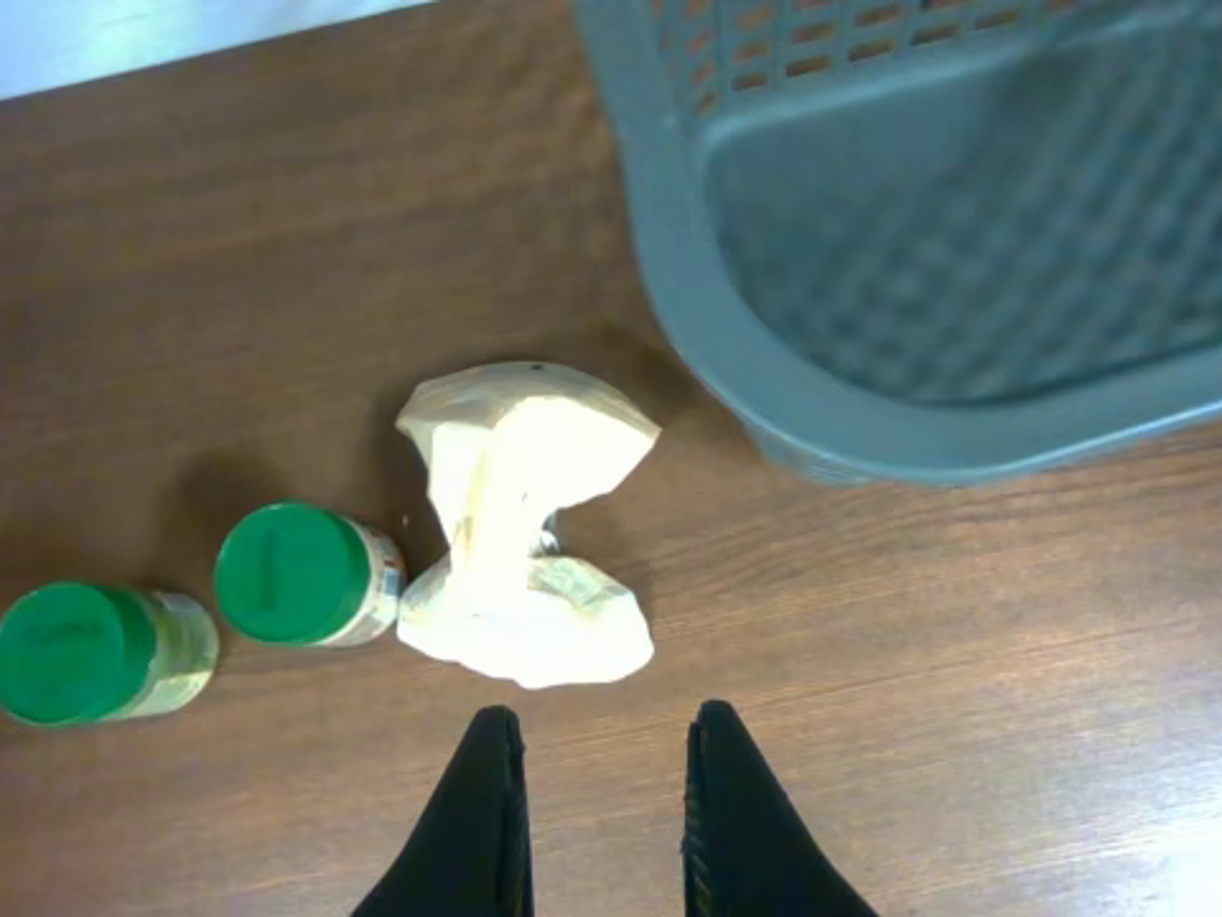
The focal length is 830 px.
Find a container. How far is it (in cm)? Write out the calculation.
Position in the image: (103, 653)
Endpoints: (104, 587), (104, 719)
Apparent span = 719 - 587 = 132 px
True span ~ 6.1 cm
Distance from the camera = focal length * true span / apparent span = 830 * 6.1 / 132 = 38.4 cm
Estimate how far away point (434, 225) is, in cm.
51.2
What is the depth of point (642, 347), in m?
0.48
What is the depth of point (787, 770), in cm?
42.9
